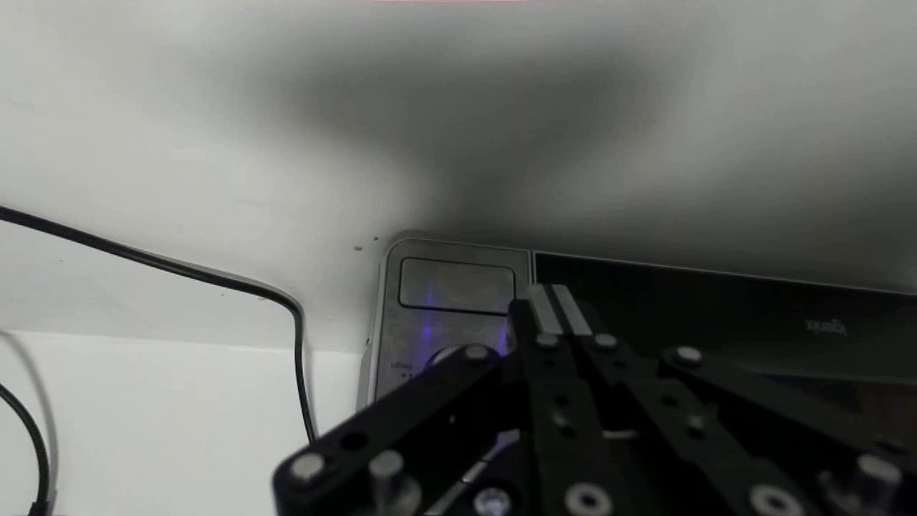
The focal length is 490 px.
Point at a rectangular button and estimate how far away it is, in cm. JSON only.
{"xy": [447, 285], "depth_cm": 25.2}
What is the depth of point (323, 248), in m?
0.306
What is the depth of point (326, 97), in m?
0.188
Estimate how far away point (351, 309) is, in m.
0.408
